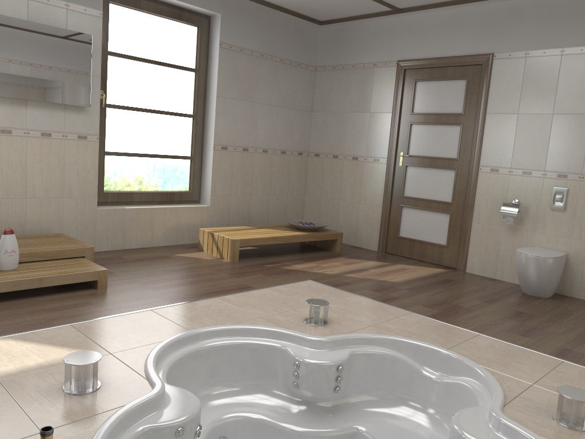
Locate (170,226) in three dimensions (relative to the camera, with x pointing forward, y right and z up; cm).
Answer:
(522, -126, -7)

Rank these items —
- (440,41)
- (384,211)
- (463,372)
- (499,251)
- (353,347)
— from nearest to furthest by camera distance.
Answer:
(463,372)
(353,347)
(499,251)
(440,41)
(384,211)

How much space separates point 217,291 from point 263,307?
0.45 m

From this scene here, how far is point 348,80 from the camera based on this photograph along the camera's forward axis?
6.03 metres

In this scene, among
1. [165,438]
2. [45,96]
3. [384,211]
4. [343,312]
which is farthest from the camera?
[384,211]

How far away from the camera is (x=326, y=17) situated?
5.78m

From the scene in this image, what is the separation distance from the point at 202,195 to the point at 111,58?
5.52ft

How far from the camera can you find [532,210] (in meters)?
4.62

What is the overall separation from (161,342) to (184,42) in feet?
11.8

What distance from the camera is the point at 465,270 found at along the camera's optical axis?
510 cm

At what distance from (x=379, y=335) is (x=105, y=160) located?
3172mm

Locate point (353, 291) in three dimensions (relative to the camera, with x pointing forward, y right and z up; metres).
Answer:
(4.02, 0.48, -0.57)

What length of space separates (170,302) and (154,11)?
120 inches

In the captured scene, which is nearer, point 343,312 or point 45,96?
point 343,312

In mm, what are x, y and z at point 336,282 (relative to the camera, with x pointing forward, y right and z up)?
(4267, 373, -532)

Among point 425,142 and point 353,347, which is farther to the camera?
point 425,142

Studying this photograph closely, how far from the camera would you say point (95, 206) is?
462 cm

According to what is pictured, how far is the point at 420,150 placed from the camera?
17.8 feet

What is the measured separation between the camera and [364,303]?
3.72 m

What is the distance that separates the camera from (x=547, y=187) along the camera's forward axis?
178 inches

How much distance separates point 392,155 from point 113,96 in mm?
2966

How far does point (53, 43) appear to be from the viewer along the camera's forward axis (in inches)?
161

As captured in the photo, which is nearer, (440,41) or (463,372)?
(463,372)
